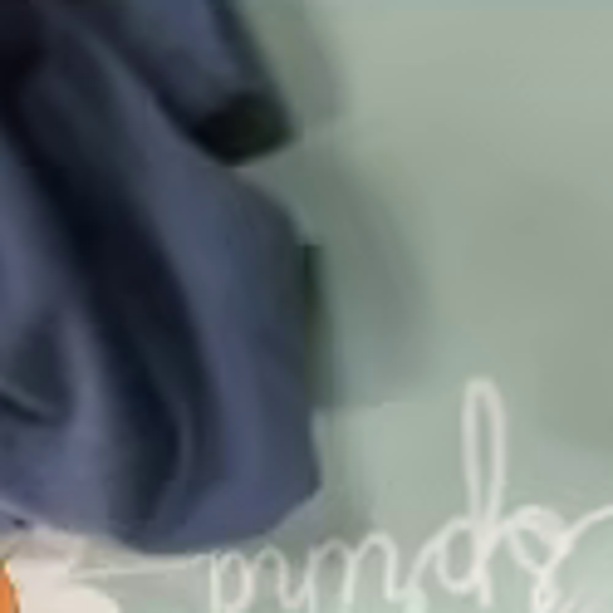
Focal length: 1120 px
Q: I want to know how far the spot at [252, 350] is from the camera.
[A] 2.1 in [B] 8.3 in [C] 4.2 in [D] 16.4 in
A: B
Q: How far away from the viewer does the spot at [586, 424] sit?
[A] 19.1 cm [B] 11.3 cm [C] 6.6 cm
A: A
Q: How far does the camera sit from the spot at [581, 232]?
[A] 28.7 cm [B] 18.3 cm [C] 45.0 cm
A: B
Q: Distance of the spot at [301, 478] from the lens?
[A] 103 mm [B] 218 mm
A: B
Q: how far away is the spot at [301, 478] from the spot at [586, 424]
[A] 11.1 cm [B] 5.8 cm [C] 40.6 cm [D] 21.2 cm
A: B
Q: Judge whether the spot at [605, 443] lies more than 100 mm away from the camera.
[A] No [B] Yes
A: B
